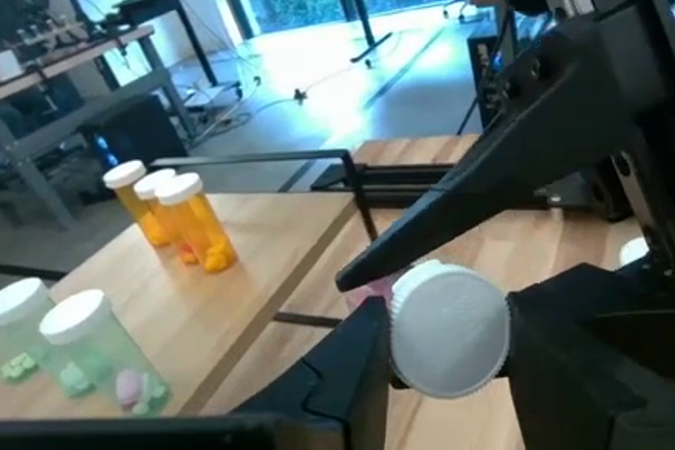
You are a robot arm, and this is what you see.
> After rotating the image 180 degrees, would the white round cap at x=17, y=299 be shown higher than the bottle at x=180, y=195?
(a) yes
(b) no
(a)
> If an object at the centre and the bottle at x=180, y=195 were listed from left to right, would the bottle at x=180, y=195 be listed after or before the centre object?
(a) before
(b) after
(a)
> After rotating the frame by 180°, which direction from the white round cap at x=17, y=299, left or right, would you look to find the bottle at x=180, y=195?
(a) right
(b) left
(b)
